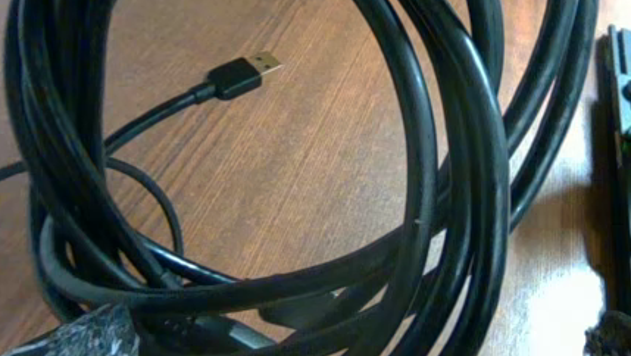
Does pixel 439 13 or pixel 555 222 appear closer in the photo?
pixel 439 13

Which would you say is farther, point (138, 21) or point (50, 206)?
point (138, 21)

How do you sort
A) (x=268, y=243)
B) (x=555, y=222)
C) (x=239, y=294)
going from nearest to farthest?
1. (x=239, y=294)
2. (x=268, y=243)
3. (x=555, y=222)

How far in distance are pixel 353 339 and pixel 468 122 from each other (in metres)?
0.059

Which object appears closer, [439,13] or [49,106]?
[439,13]

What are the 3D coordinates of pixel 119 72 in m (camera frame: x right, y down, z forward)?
(-0.158, -0.087, 0.410)

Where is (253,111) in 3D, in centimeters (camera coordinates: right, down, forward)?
(-4.9, -5.5, 39.8)

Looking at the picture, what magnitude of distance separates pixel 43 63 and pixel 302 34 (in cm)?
35.8

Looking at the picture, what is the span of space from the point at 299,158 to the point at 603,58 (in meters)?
0.366

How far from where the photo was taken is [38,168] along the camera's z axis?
0.429ft

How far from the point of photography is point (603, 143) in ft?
1.361

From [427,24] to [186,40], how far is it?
1.223 ft

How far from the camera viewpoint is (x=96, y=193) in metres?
0.132

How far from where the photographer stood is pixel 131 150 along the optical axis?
0.366 m

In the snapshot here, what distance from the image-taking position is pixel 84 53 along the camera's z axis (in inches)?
4.93

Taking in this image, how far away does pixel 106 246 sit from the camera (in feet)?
0.452

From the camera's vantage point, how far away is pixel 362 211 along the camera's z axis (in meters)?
0.352

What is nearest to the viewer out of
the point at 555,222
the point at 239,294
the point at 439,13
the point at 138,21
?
the point at 439,13

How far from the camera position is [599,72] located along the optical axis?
1.548 feet

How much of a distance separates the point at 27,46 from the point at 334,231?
9.61 inches

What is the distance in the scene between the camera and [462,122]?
0.105m

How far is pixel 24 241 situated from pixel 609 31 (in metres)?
0.572

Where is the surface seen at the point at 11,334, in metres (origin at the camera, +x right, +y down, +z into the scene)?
(-0.168, 0.087, 0.290)
